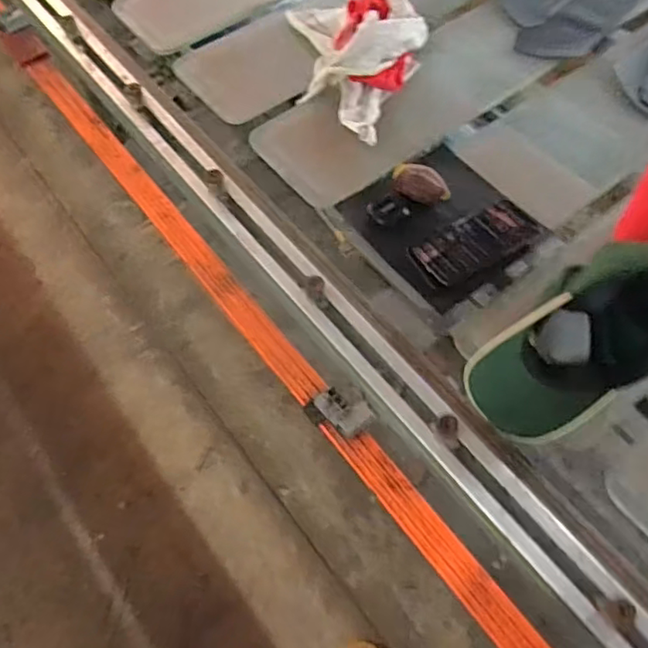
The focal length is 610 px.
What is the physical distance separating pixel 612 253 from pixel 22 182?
1.77m

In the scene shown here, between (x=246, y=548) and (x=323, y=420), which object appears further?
(x=246, y=548)

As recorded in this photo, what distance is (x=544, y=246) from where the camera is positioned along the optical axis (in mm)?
812

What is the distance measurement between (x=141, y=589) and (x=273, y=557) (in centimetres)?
29.5

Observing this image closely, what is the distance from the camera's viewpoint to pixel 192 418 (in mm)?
1508

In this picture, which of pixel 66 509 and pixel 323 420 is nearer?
pixel 323 420

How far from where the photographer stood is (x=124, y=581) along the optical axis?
4.422 feet

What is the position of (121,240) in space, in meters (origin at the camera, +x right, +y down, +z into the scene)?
(-0.566, -0.234, 1.701)

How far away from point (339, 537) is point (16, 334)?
982 millimetres

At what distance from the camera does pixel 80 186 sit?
1.88 metres

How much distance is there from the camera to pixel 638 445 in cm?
65.4

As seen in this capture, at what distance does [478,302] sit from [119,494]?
103.3 cm

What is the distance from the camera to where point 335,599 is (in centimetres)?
128.4

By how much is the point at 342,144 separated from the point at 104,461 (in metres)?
0.98

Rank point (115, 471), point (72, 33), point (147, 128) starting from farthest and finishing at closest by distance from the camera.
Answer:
point (115, 471)
point (72, 33)
point (147, 128)

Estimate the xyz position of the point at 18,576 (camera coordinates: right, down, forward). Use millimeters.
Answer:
(-677, 561, 1367)

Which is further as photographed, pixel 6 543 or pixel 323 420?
pixel 6 543

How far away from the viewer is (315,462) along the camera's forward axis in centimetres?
145.2

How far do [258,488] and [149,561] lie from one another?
28.2 centimetres

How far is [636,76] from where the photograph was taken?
92.6 cm

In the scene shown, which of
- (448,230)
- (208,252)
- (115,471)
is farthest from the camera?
(115,471)

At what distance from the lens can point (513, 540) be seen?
59.8 cm

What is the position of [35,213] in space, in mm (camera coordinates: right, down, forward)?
(-859, -329, 1822)
